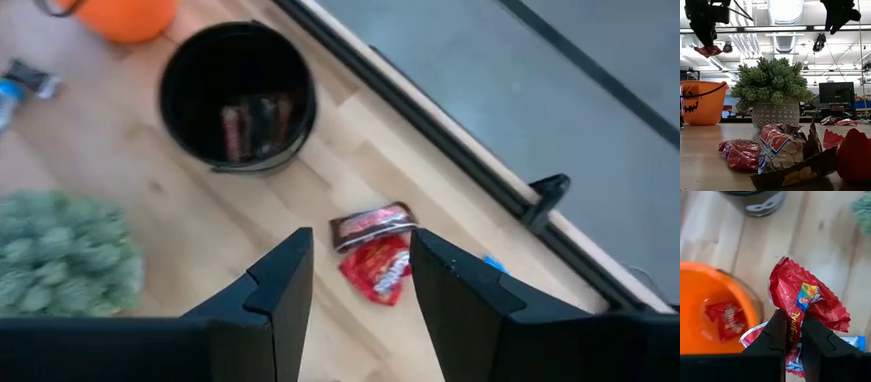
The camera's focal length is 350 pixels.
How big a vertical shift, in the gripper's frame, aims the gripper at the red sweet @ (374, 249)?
down: 14.9 cm

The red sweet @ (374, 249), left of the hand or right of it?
right

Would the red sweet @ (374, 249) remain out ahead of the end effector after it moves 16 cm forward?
yes

